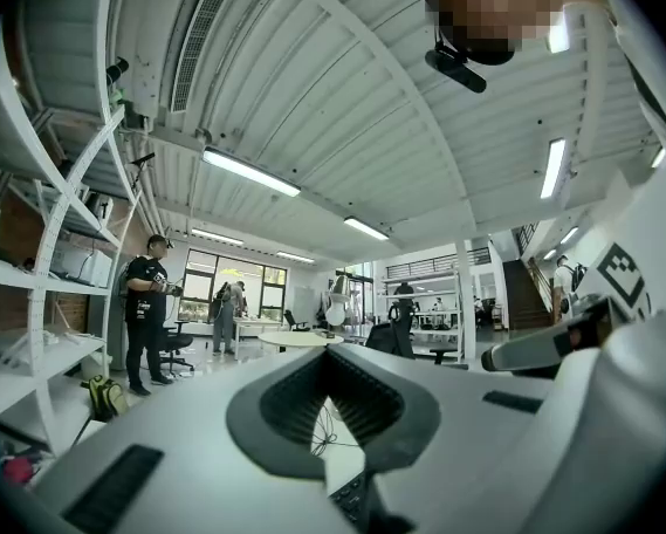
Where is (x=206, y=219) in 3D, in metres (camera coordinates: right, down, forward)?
(-2.520, -0.935, 2.977)

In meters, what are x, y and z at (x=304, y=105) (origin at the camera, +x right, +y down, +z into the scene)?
(-0.252, -1.520, 1.289)

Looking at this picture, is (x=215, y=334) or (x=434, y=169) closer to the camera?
(x=434, y=169)

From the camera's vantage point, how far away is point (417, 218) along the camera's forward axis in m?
3.239

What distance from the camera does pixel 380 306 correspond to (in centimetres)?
475.8

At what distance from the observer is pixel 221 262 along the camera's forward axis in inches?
177.23

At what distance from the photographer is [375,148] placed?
179.3 centimetres

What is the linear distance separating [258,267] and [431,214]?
4.766 m

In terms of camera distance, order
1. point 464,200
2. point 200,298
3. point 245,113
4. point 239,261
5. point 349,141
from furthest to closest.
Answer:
point 239,261 > point 200,298 > point 464,200 > point 349,141 > point 245,113

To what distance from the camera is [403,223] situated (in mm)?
3451

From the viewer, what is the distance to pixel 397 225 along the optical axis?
3.566 meters

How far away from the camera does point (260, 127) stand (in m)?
1.470

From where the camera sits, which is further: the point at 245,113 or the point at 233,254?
the point at 233,254

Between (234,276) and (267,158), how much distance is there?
384.9cm

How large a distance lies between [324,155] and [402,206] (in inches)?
67.08

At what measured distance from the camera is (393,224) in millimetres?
3512

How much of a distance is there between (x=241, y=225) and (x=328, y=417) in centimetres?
386.4

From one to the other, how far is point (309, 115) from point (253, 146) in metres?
0.784

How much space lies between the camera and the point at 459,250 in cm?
355.2

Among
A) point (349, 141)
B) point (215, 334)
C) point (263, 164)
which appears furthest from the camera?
point (215, 334)

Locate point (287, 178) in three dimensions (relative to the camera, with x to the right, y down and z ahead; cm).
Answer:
(-64.5, -125.9, 228.9)

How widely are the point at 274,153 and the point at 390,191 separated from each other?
69.59 inches
